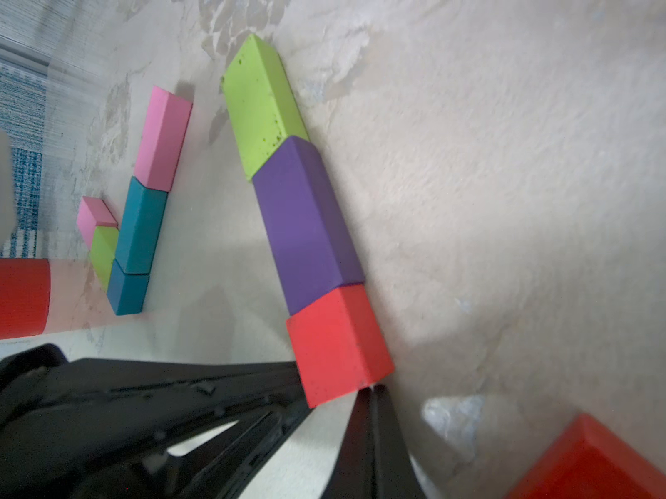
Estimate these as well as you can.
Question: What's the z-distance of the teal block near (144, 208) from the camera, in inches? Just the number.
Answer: 7.7

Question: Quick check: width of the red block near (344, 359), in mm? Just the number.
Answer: 32

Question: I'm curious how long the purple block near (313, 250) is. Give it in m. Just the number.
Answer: 0.059

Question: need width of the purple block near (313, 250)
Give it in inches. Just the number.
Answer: 1.2

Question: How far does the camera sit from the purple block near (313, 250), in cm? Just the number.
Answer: 10.1

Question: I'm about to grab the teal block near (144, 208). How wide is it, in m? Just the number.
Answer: 0.029

